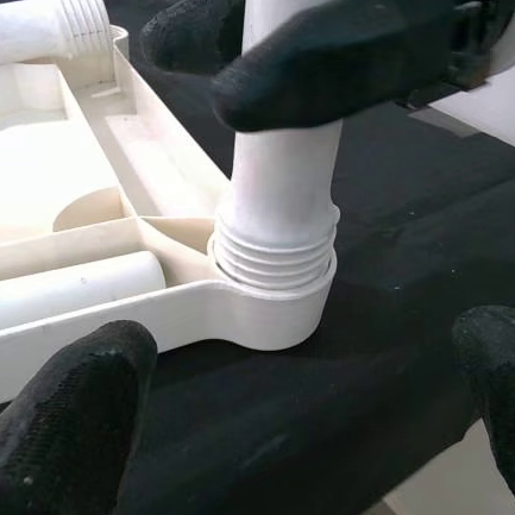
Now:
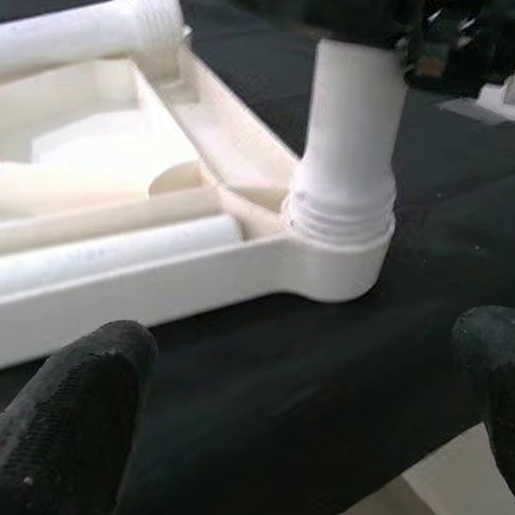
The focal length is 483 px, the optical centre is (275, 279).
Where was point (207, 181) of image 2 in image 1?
[127, 211]
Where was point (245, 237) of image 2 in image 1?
[167, 280]
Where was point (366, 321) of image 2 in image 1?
[310, 373]
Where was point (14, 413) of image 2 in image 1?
on the gripper
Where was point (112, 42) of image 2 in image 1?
[33, 44]
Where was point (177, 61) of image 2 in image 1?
[113, 65]
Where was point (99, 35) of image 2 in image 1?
[17, 36]
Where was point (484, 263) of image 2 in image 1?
[443, 297]
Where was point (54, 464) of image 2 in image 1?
on the gripper
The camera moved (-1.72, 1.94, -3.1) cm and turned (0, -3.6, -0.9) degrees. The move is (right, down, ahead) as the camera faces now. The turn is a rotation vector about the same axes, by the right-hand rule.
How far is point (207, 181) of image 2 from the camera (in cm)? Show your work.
Match in image 1: (127, 211)
Lens distortion: small
Corrected for the turn = (127, 211) rotated by (0, 3.6, 0.9) degrees = (161, 210)
Shift in x = 161 - 207 = -46 px
Pixels from centre = 161 - 275 = -114 px
Depth = (focal length * move right - pixels from centre * move ahead) / shift = (483 * (-1.72) - (-114) * (-3.1)) / (-46) = (-830.76 - 353.4) / (-46) = -1184.16 / (-46) = 25.7 cm
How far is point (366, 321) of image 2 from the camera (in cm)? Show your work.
Match in image 1: (310, 373)
Lens distortion: small
Corrected for the turn = (310, 373) rotated by (0, 3.6, 0.9) degrees = (339, 374)
Shift in y = 374 - 321 = 53 px
Pixels from centre = 374 - 279 = 95 px
Depth = (focal length * move down - pixels from centre * move ahead) / shift = (483 * 1.94 - 95 * (-3.1)) / 53 = (937.02 - (-294.5)) / 53 = 1231.52 / 53 = 23.2 cm
